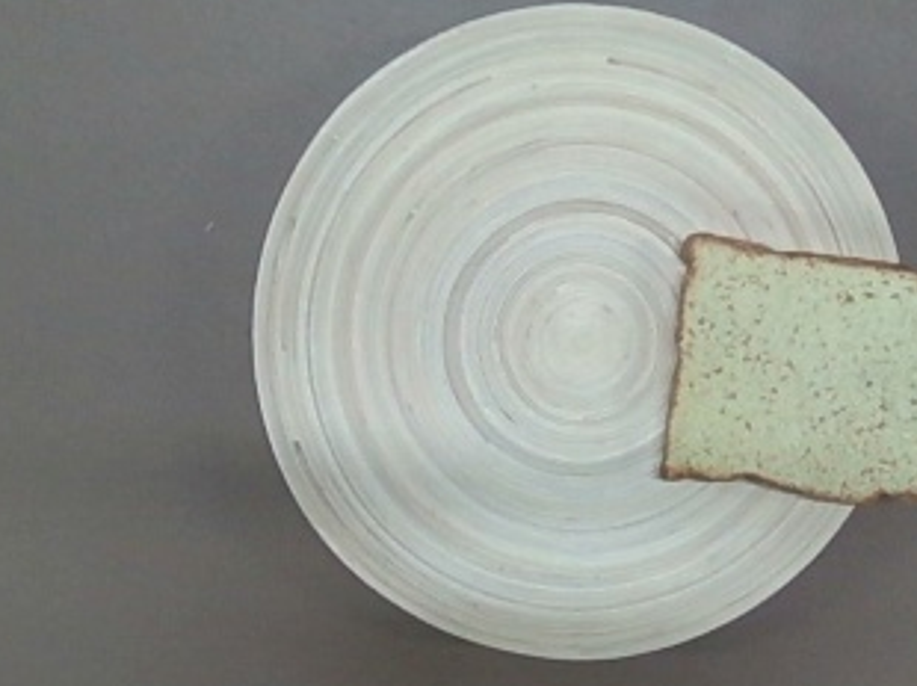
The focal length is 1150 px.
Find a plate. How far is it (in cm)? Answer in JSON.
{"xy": [465, 320], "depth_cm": 54.9}
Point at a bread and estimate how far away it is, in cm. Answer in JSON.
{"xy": [832, 379], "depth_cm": 51.6}
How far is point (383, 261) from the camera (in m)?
0.534
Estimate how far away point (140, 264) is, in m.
0.548
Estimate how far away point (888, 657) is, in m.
0.599
